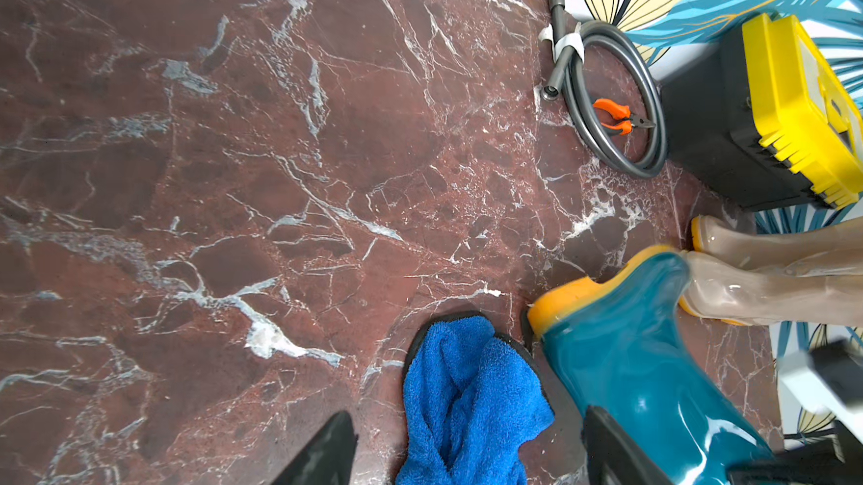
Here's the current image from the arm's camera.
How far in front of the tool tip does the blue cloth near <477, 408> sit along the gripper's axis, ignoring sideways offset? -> 10.7 centimetres
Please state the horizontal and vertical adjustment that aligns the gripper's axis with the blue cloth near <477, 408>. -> right 0.8 centimetres and down 13.8 centimetres
